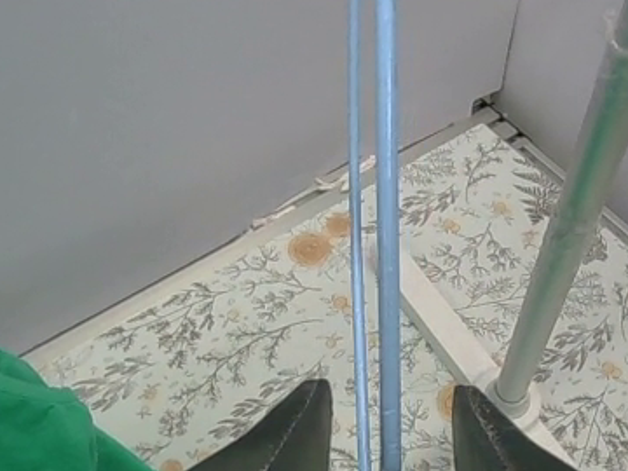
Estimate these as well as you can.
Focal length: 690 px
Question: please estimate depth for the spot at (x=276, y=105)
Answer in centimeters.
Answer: 61.0 cm

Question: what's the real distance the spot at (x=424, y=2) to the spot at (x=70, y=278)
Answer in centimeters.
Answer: 38.9 cm

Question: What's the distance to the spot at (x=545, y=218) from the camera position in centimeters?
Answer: 66.3 cm

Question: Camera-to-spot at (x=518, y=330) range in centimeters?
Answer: 42.0 cm

